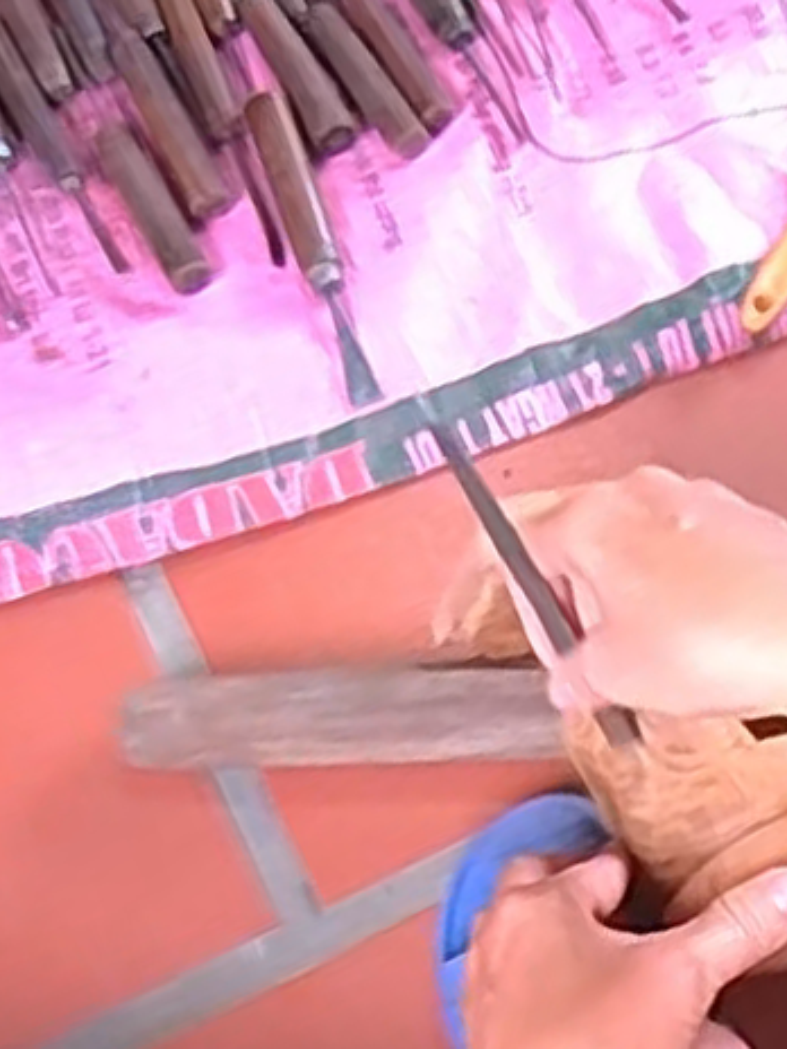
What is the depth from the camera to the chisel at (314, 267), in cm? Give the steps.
Edges: (260, 92), (369, 404)
Physical size parallel to the image plane ≈ 15.1 cm
Size in the image = √((369 - 260)² + (404 - 92)²) = 330 px
Focal length ≈ 1510 px
Depth = focal length × physical size / size in the image = 1510 × 15.1 / 330 = 69.1 cm
